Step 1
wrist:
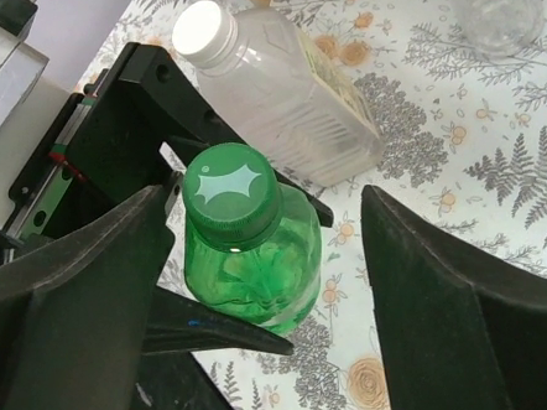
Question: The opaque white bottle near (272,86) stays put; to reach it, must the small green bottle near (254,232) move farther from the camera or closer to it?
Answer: farther

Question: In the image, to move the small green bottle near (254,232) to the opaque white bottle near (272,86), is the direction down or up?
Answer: up

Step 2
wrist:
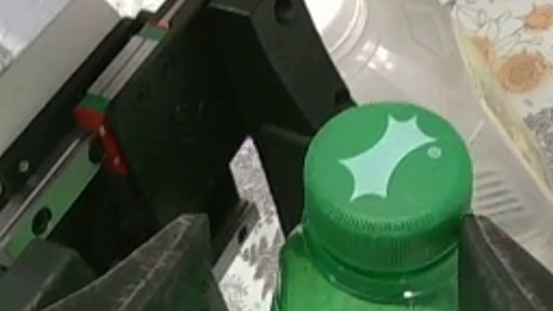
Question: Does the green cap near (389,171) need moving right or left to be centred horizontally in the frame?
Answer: left

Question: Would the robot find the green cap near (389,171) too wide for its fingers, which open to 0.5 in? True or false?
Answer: True.

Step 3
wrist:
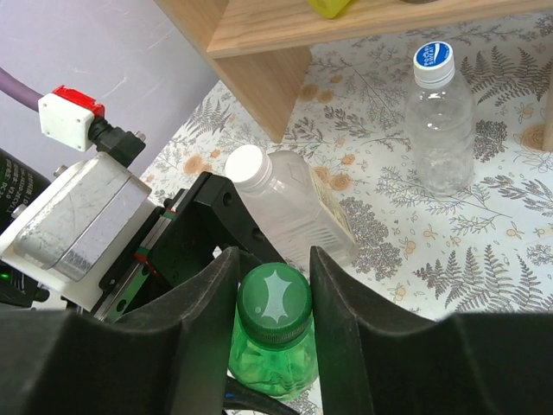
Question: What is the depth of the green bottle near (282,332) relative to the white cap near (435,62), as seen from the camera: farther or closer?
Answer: closer

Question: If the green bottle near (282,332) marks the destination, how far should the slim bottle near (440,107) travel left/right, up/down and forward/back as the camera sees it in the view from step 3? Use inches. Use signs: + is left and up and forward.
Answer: 5.6, -5.3, -6.7

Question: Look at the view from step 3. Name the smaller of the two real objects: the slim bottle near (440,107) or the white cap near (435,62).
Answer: white cap

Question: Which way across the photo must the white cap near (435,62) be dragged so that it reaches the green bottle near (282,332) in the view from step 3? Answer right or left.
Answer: left

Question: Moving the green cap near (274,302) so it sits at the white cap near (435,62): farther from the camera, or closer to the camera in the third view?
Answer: farther

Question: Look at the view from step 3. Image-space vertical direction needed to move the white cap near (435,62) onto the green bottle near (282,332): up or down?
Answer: down

